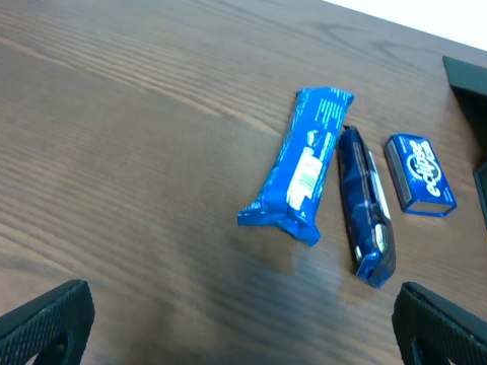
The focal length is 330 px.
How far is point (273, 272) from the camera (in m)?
0.227
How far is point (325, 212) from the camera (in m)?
0.266
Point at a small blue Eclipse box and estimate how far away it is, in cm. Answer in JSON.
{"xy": [426, 198], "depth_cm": 26.5}
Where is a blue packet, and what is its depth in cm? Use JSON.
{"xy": [282, 208], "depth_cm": 21.7}
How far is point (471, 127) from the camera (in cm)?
37.6
